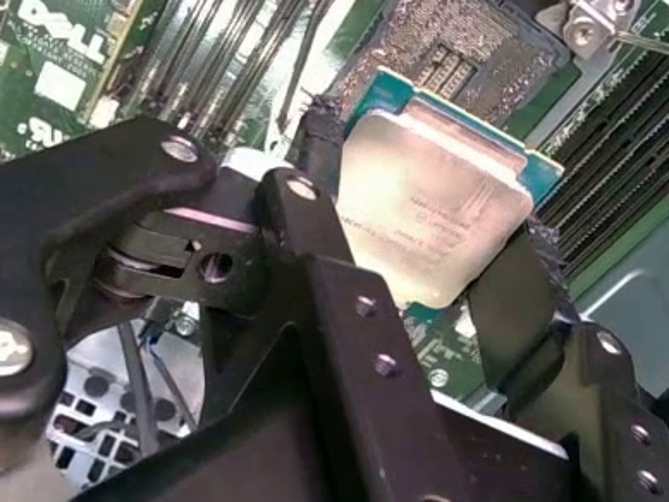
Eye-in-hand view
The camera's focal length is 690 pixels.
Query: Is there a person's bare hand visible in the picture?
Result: No, there is no bare hand visible.
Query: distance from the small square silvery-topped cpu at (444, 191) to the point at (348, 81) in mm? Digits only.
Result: 72
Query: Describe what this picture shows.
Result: A black mechanical gripper holds a metal-topped processor over a green circuit board with an open socket and rows of long slots.
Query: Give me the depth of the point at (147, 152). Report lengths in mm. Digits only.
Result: 100
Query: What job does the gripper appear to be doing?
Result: It appears to be putting a processor into a computer's motherboard or taking it out.
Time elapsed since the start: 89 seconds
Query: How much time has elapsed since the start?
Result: 89 seconds have elapsed since the start.
